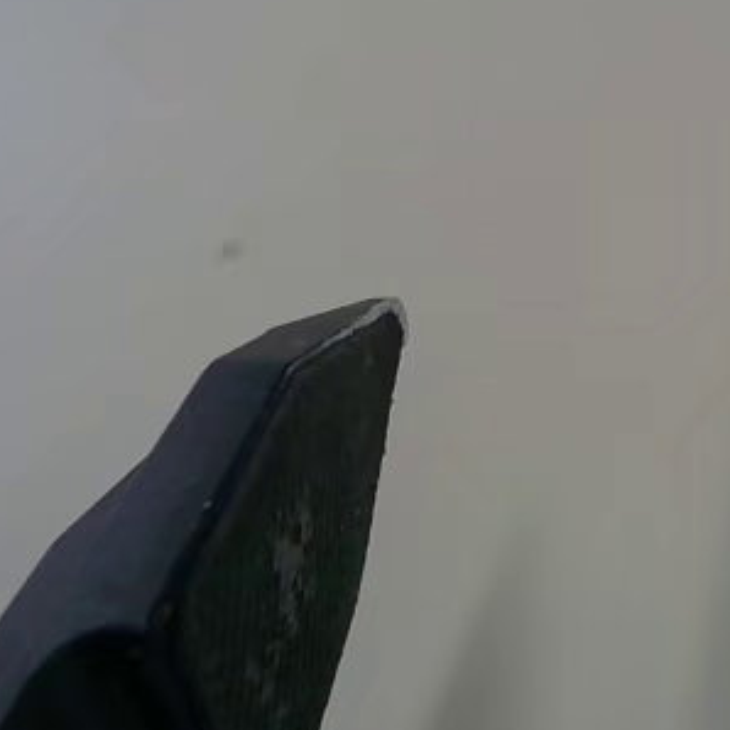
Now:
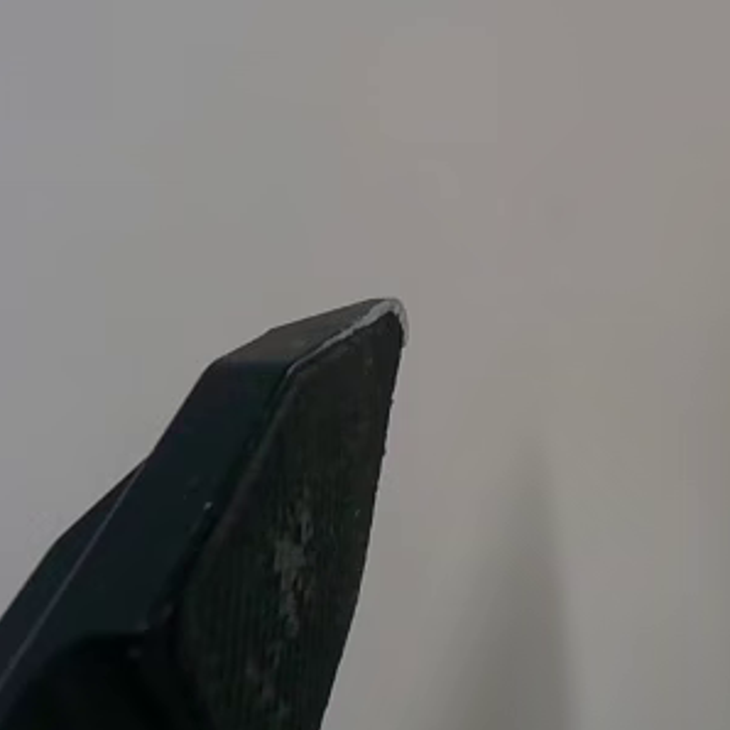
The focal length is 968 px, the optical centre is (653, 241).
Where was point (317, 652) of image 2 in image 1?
on the gripper
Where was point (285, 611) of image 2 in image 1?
on the gripper
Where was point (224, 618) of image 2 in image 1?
on the gripper
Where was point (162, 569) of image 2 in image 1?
on the gripper
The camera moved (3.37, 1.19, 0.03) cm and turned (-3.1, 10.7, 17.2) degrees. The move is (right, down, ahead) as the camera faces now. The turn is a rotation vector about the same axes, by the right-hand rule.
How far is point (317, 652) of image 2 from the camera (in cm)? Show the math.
Match in image 1: it moves with the camera, so can't triangulate
Depth by eye ≈ 7.4 cm
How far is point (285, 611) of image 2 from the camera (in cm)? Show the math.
Match in image 1: it moves with the camera, so can't triangulate
Depth by eye ≈ 6.9 cm
